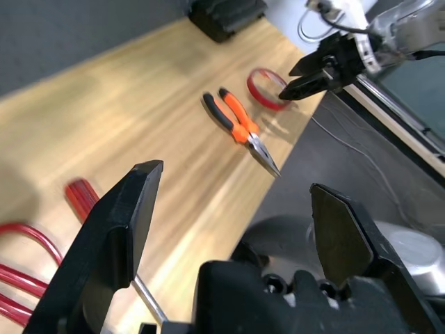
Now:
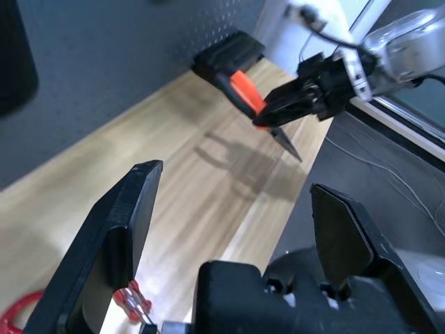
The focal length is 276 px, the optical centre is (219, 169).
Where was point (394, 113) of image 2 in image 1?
[379, 100]
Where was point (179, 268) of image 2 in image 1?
[162, 214]
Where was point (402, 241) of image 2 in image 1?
hidden
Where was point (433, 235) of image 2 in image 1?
[396, 219]
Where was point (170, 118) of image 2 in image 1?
[161, 64]
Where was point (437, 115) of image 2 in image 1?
[417, 107]
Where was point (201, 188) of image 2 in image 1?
[189, 140]
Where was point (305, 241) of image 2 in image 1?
[280, 214]
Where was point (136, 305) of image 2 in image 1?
hidden
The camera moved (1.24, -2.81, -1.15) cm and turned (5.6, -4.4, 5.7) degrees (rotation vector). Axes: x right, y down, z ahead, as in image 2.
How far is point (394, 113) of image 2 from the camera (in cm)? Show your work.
Same point in image 1: (379, 100)
Lens distortion: small
Without the rotation = (379, 100) rotated by (-5.6, 4.4, -5.7) degrees = (398, 109)
Shift in x = 398 - 394 = 4 px, too small to triangulate
Depth ≈ 166.2 cm
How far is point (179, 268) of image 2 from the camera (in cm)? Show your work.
Same point in image 1: (162, 214)
Lens distortion: small
Without the rotation = (162, 214) rotated by (-5.6, 4.4, -5.7) degrees = (189, 246)
Shift in y = 246 - 268 = -22 px
Pixels from centre = 246 - 169 = 77 px
Depth = (focal length * move down - pixels from centre * move ahead) / shift = (276 * (-2.81) - 77 * (-1.15)) / (-22) = (-775.56 - (-88.55)) / (-22) = -687.01 / (-22) = 31.2 cm
